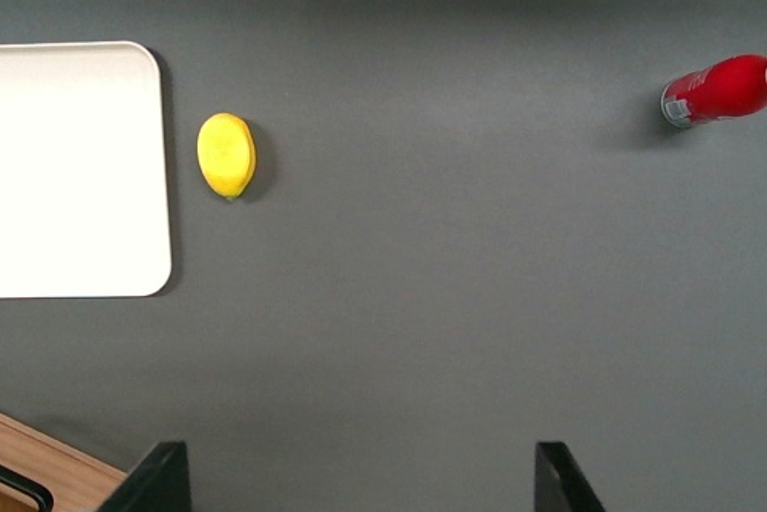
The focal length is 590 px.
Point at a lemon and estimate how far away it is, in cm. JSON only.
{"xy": [227, 154], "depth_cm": 59.3}
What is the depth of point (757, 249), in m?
0.637
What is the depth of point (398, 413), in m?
0.660
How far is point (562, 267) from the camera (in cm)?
64.1
